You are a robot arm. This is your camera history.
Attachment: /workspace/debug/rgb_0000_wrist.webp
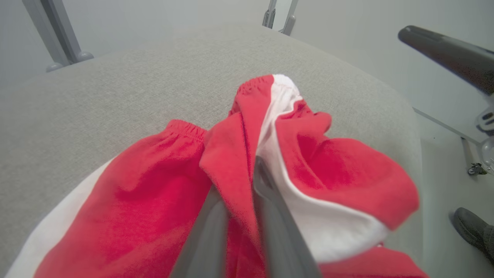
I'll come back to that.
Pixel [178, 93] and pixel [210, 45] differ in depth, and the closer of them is pixel [178, 93].
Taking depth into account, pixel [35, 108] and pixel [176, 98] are 13.7 cm apart.
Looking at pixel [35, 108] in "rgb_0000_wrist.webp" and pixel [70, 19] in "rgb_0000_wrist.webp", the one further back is pixel [70, 19] in "rgb_0000_wrist.webp".
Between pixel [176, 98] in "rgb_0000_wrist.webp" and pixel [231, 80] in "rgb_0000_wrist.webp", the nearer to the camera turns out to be pixel [176, 98] in "rgb_0000_wrist.webp".
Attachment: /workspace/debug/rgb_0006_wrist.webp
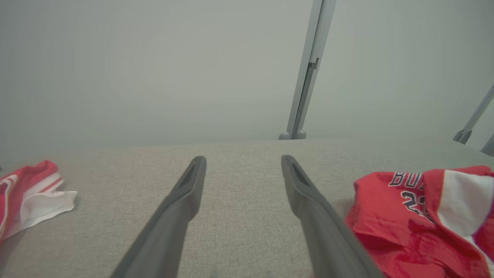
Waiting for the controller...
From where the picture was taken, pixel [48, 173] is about 22.8 cm away.
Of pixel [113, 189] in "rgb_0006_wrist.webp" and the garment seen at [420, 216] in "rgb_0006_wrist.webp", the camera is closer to the garment seen at [420, 216] in "rgb_0006_wrist.webp".
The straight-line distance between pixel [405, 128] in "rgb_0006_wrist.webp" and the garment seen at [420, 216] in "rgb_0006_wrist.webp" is 91.6 cm.
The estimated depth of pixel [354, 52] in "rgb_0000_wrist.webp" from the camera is 89.1 cm.
